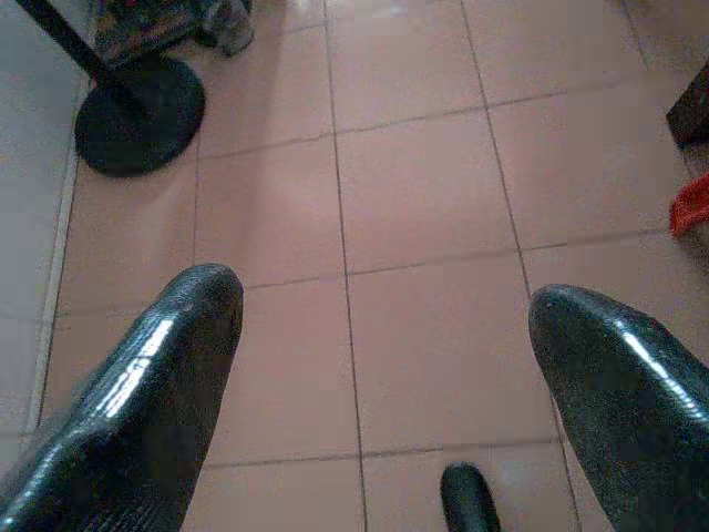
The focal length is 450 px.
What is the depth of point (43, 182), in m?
0.885
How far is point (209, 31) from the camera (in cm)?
95.8
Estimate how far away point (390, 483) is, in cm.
67.7
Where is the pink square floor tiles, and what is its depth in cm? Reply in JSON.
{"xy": [420, 188], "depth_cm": 82.6}
